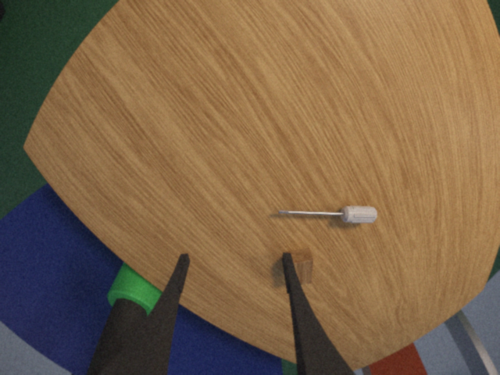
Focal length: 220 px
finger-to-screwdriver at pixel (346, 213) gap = 6.1 in
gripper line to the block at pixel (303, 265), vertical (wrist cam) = down: 4.3 in
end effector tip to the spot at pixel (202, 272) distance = 7.4 in
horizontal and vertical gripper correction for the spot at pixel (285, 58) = right: 1.5 in / up: 4.1 in
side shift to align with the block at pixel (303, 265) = right: 2.8 in
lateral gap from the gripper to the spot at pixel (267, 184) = right: 1.0 in
